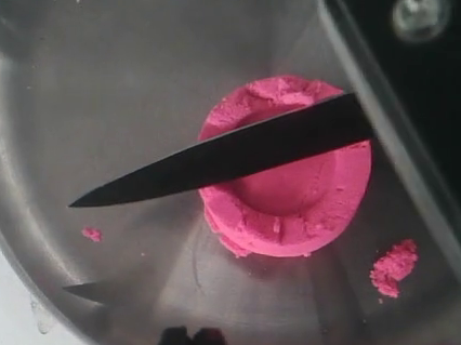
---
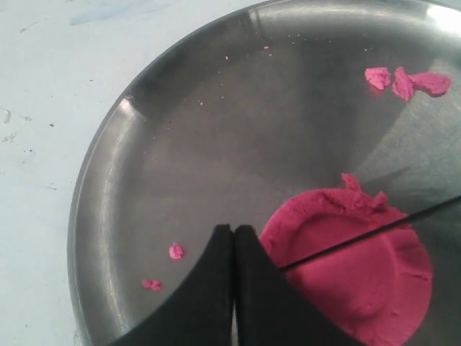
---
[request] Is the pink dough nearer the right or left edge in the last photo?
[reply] Right.
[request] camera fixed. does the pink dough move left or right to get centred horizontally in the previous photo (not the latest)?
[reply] Left.
